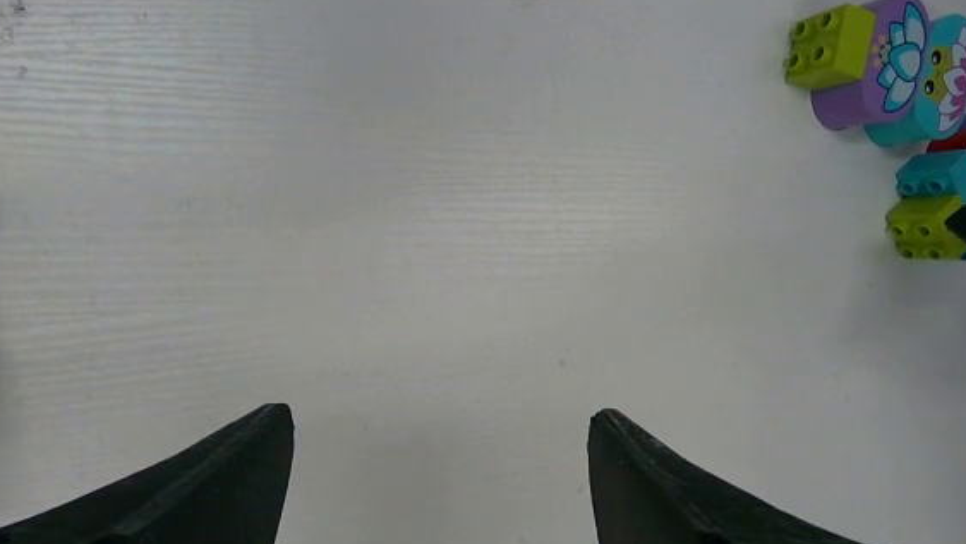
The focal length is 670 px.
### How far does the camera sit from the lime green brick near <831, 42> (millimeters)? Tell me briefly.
The camera is 321 mm from the lime green brick near <831, 42>.

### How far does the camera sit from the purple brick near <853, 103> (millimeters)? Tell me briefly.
The camera is 335 mm from the purple brick near <853, 103>.

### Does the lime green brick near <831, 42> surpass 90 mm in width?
no

